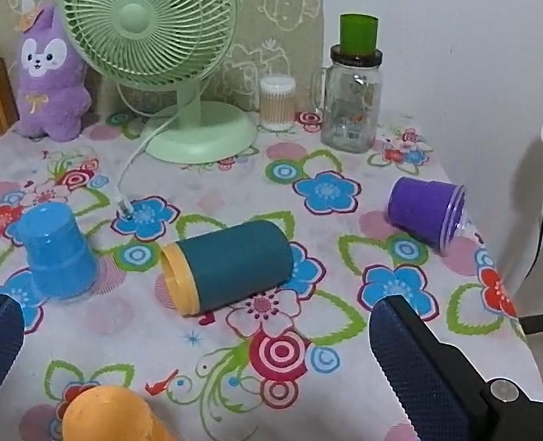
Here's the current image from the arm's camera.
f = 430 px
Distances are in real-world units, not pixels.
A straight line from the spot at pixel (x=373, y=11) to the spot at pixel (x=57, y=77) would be 513mm long.
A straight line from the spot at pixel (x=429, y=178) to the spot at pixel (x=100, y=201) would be 435mm long.
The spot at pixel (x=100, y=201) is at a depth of 500mm.
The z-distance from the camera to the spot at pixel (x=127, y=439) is 201mm.
